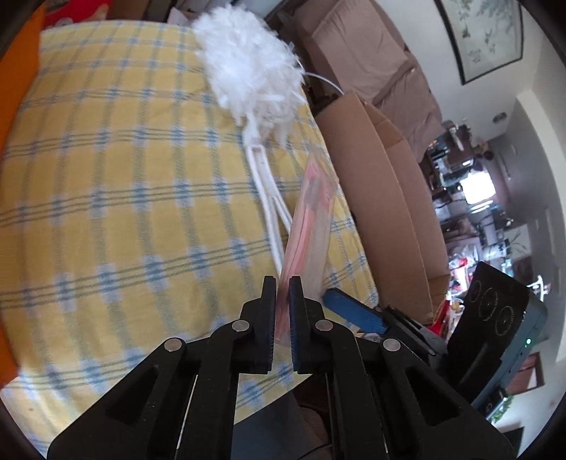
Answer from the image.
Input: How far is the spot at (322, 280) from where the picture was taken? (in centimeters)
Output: 19.0
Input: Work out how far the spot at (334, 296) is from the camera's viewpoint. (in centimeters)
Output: 17.7
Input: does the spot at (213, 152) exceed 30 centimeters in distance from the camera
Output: no
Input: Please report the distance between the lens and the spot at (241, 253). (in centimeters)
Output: 15.2
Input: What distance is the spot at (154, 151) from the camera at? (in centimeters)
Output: 12.9
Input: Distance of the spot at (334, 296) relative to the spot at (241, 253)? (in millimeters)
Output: 87
